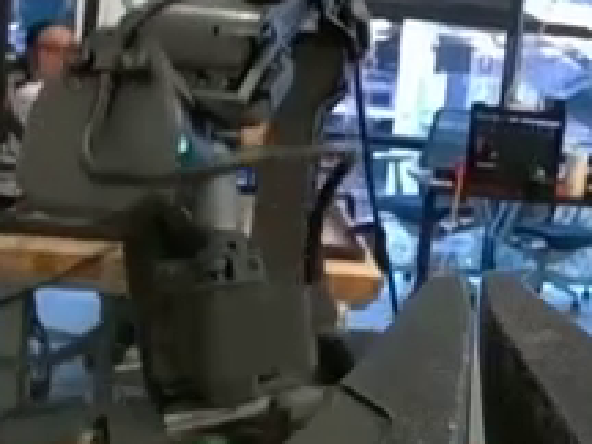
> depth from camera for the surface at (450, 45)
421.1 cm
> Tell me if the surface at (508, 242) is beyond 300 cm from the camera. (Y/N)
Y
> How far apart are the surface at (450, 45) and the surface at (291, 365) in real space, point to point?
398.2 cm
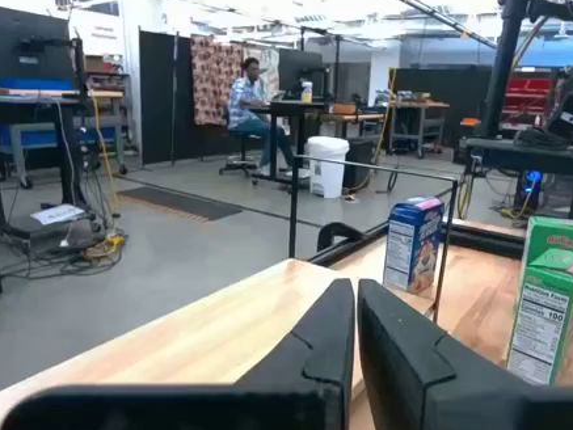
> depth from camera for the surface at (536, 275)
34.0 cm
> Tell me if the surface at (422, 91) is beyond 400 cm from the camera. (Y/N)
Y
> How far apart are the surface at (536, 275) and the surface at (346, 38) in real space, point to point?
561.0 cm
